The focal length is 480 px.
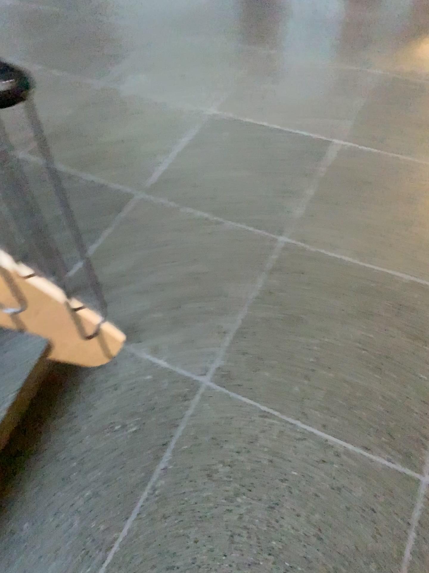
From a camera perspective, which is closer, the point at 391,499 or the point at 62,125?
the point at 391,499

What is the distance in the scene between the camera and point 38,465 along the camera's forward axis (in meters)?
1.38

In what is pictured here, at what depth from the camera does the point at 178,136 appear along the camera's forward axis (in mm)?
2361

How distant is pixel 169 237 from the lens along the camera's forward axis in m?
1.93

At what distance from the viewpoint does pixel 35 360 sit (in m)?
1.45

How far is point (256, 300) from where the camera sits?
1717mm

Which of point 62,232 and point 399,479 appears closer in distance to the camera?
point 399,479

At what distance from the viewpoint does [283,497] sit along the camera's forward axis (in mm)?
1297

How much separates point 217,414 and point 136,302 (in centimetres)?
52

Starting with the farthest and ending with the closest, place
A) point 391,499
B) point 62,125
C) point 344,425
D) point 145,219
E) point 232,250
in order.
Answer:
point 62,125
point 145,219
point 232,250
point 344,425
point 391,499

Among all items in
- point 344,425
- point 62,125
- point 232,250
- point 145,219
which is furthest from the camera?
point 62,125

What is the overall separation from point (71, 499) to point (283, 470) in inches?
23.3

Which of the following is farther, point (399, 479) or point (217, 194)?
point (217, 194)

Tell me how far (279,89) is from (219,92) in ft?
1.07

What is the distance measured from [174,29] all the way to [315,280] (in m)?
2.19

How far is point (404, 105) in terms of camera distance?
245cm

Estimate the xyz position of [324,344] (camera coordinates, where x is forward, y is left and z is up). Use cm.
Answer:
(159, -37, -21)

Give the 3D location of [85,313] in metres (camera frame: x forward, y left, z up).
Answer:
(1.71, 0.46, -0.12)

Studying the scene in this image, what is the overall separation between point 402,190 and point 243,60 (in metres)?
1.34

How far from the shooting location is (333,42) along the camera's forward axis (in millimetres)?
2887

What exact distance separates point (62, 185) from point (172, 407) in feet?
3.87

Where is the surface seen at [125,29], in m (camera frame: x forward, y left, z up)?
(3.12, 0.58, 1.64)

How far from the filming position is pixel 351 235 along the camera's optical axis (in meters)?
1.90
